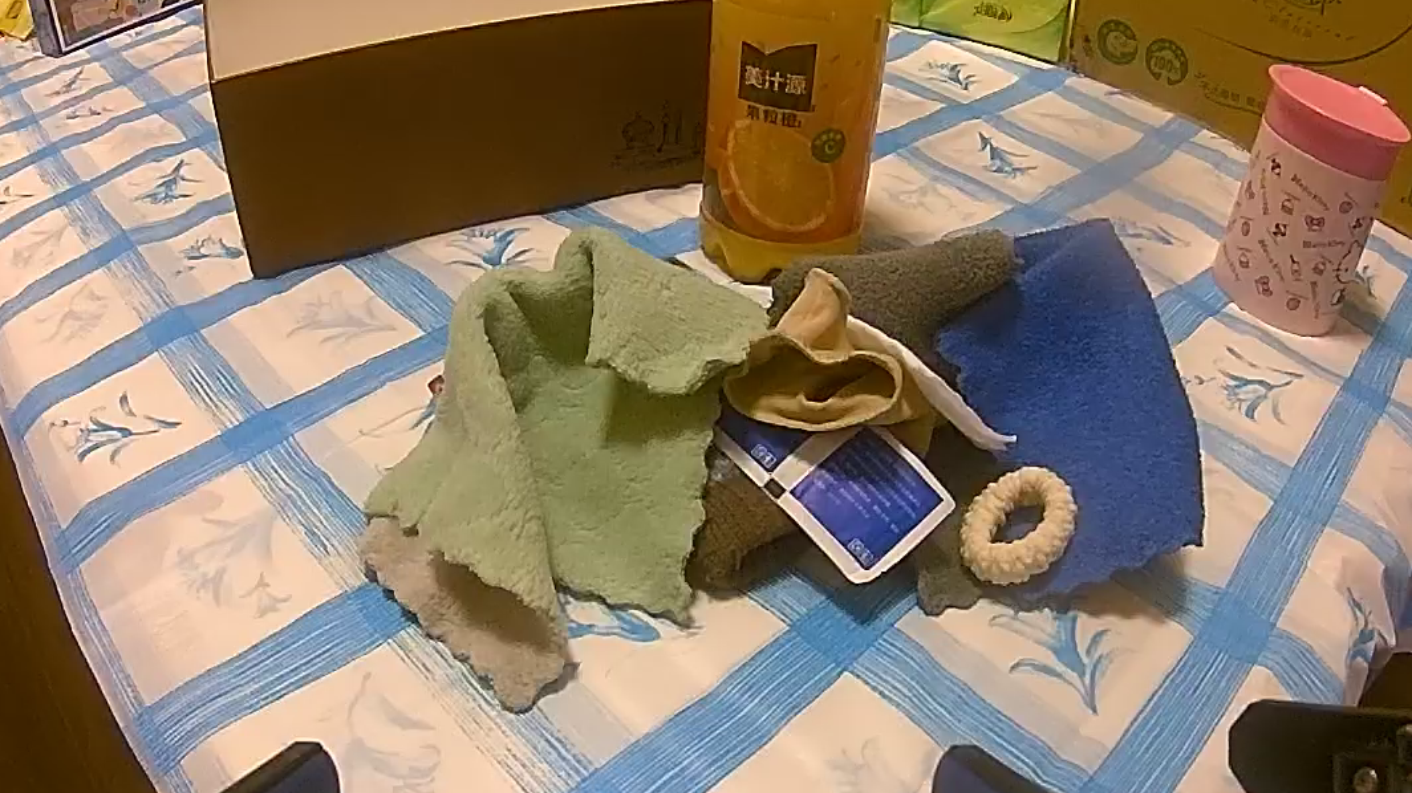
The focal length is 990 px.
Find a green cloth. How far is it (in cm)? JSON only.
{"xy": [564, 450], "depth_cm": 37.8}
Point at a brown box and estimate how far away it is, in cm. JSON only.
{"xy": [401, 90], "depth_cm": 45.9}
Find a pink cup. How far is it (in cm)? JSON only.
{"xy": [1330, 145], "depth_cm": 40.4}
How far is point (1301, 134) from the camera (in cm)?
41.5
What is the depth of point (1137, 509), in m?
0.33
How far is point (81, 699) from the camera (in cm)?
96.0
